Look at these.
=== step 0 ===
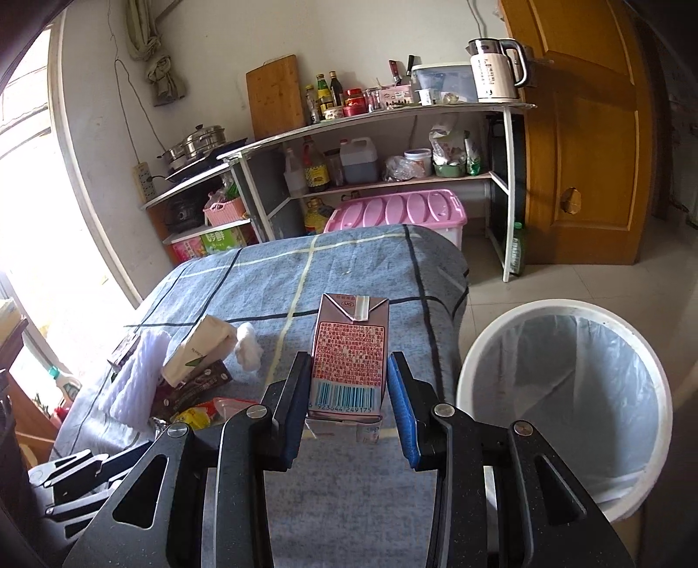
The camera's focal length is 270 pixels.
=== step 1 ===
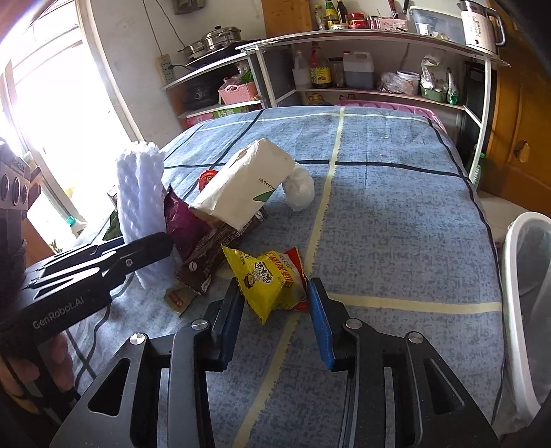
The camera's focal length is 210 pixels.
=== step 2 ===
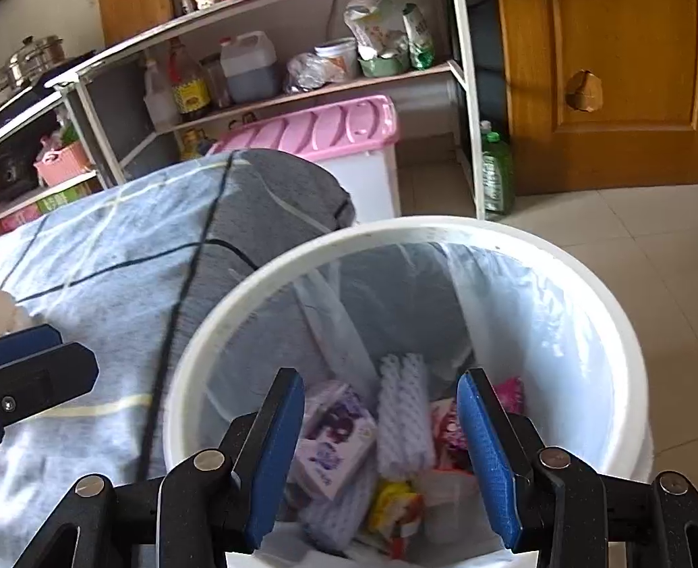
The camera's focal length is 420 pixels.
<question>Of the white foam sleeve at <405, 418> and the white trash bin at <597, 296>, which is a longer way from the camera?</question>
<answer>The white foam sleeve.</answer>
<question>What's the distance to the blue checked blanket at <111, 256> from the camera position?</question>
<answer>Around 34.9 cm.</answer>
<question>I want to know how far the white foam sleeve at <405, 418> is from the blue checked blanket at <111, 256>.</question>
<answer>Around 29.9 cm.</answer>
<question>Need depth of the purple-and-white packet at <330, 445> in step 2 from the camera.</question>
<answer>Around 25.3 cm.</answer>
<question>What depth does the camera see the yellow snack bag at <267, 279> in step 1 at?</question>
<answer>Around 11.3 cm.</answer>
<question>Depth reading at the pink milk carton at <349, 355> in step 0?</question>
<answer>Around 12.1 cm.</answer>
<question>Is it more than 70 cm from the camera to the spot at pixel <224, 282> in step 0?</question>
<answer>Nope.</answer>
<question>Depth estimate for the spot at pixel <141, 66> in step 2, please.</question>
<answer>Around 117.5 cm.</answer>
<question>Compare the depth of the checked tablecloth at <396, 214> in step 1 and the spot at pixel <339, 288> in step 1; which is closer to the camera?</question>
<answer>The spot at pixel <339, 288> in step 1.</answer>
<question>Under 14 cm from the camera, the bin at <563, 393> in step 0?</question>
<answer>Nope.</answer>
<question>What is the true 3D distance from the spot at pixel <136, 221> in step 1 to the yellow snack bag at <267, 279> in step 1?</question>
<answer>Around 9.4 cm.</answer>
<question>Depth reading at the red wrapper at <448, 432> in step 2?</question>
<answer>Around 26.7 cm.</answer>
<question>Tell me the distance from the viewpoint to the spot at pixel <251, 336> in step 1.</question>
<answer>Around 12.2 cm.</answer>
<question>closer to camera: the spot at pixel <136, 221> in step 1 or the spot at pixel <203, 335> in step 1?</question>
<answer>The spot at pixel <203, 335> in step 1.</answer>
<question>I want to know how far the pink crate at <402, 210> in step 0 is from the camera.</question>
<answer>Around 99.1 cm.</answer>
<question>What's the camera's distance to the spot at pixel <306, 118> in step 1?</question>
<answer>Around 32.4 cm.</answer>
